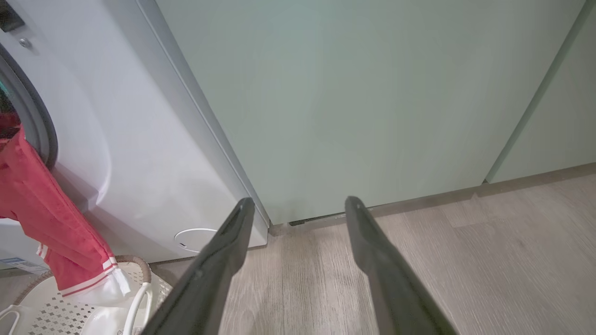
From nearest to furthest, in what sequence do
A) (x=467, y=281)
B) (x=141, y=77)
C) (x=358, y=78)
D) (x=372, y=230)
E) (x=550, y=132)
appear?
(x=372, y=230)
(x=141, y=77)
(x=358, y=78)
(x=550, y=132)
(x=467, y=281)

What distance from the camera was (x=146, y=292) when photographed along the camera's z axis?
1.195ft

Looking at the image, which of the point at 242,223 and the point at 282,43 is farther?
the point at 282,43

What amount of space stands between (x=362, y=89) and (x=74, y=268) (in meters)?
0.55

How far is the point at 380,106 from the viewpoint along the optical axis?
28.6 centimetres

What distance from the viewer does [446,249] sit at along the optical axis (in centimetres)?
46.6

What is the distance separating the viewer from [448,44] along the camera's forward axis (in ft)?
0.78

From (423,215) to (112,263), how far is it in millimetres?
617

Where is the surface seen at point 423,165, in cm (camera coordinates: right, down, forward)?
(20.9, -3.7, 38.0)

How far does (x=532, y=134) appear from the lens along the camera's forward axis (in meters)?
0.35

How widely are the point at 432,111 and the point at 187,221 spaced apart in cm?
42.9

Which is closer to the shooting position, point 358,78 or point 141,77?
point 141,77

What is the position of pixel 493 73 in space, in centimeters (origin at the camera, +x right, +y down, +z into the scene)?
(23.7, -13.9, 26.7)

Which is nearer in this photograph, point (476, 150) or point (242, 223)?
point (242, 223)

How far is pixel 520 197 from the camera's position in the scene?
0.50 meters

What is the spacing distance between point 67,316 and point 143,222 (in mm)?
318

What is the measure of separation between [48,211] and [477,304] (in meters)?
0.70

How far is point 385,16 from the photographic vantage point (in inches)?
8.36

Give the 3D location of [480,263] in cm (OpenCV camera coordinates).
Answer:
(35.4, 14.8, 43.5)

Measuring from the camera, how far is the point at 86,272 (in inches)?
15.35

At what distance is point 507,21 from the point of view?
22.3 cm

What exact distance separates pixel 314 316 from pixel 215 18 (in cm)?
47.2

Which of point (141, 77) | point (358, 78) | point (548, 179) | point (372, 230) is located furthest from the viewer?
point (548, 179)
